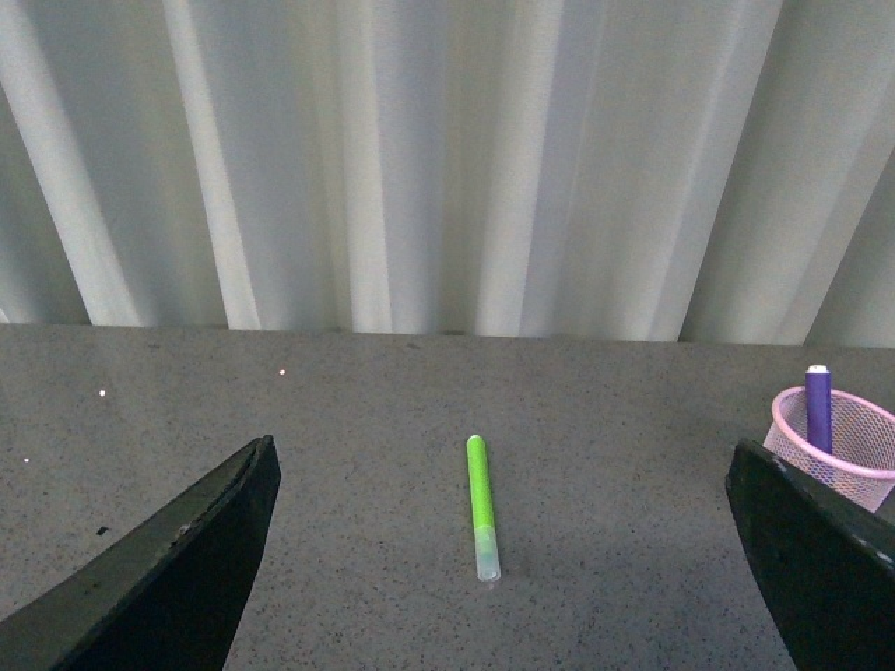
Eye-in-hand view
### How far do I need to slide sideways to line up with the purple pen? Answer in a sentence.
To be in line with the purple pen, the fingertips should slide 267 mm to the right.

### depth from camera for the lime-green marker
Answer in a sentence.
The image puts the lime-green marker at a depth of 438 mm.

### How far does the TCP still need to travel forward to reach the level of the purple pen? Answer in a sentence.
The approach-axis offset between the TCP and the purple pen is 262 mm.

